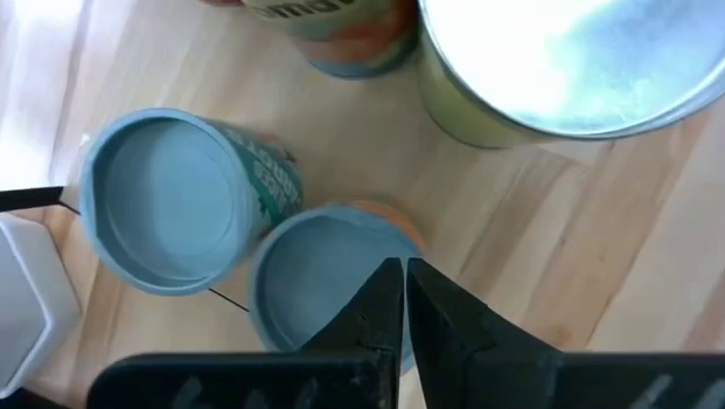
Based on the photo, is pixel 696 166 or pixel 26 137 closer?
pixel 696 166

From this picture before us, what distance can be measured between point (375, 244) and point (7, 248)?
0.232 meters

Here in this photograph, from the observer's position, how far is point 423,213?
233 millimetres

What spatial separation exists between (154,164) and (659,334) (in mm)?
286

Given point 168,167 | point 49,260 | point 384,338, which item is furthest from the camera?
point 49,260

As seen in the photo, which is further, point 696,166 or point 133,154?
point 696,166

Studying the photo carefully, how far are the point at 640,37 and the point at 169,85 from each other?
0.248 metres

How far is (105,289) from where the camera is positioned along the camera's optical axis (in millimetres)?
271

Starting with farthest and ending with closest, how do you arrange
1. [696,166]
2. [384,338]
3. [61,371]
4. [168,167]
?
1. [61,371]
2. [696,166]
3. [168,167]
4. [384,338]

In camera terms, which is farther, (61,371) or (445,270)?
(61,371)

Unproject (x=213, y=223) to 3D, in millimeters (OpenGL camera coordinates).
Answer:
(-54, -7, -139)

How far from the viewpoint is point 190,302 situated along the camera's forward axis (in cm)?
26.3

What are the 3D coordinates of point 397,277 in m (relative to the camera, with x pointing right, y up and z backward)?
(0.008, -0.018, -0.091)

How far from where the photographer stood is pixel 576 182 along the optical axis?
218mm

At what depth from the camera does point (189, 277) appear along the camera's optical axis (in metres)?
0.145

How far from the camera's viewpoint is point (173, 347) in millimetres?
270

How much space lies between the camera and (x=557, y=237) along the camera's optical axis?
0.734 ft

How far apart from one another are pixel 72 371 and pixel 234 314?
0.140 m

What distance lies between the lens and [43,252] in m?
0.251

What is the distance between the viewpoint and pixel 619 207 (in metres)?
0.216

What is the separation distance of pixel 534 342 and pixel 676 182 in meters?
0.216

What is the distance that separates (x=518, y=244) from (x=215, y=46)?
0.731 ft

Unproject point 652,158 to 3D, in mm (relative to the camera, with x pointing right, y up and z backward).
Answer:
(165, 26, -210)
